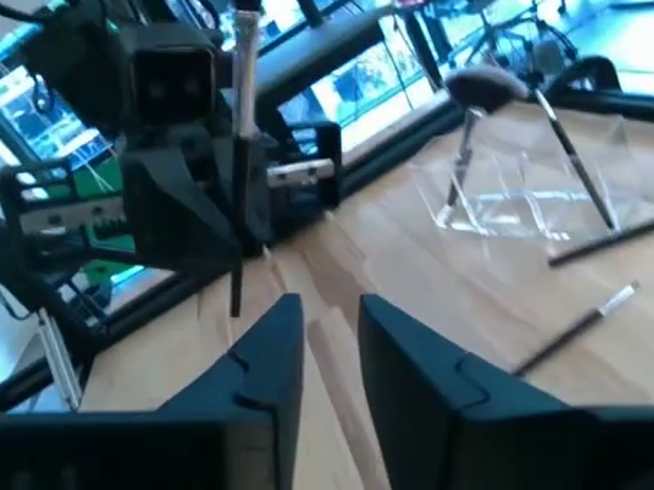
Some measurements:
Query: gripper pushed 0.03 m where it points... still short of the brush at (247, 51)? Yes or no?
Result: Yes
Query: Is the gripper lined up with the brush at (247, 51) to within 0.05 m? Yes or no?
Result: No
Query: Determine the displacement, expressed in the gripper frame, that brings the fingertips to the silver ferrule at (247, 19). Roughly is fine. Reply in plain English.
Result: Should be 0.02 m left, 0.07 m up and 0.05 m forward.
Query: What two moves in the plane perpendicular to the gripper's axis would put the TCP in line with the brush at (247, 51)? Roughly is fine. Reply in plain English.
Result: In the gripper's frame, pointing the fingers straight at the brush at (247, 51) calls for a shift of 0.02 m left and 0.06 m up.
